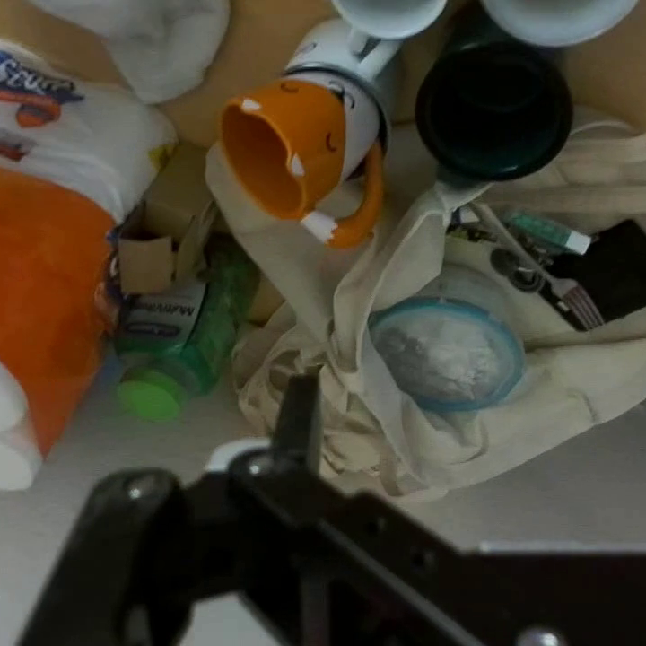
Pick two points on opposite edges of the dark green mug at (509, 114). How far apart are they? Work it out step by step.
Real size ≈ 10.1 cm
Opposite edges: (429, 73), (564, 143)
Size in the image = √((564 - 429)² + (143 - 73)²) = 152 px
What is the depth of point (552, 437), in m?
0.672
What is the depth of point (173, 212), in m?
0.555
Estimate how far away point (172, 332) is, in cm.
59.8
